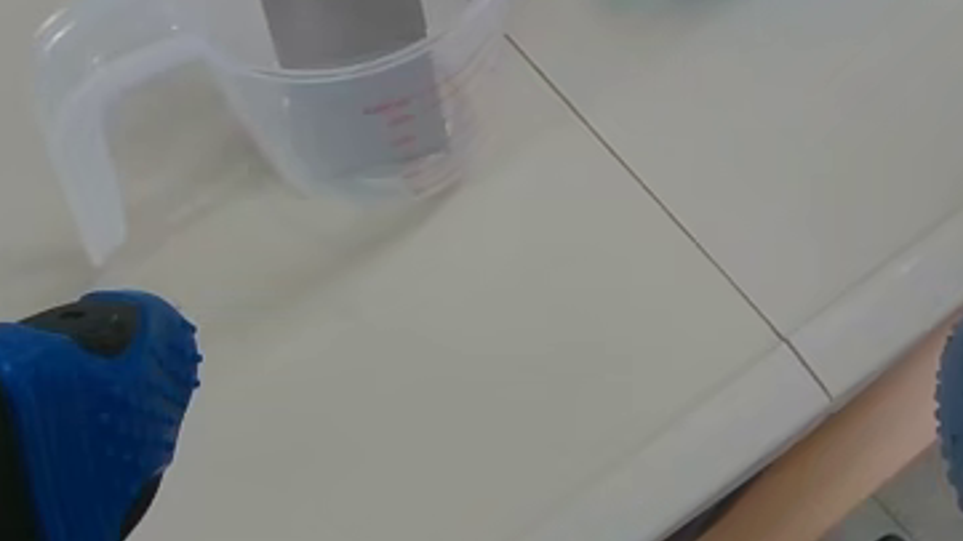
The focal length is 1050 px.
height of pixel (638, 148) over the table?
0.0 in.
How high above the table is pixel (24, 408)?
7.8 in.
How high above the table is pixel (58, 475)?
7.5 in.
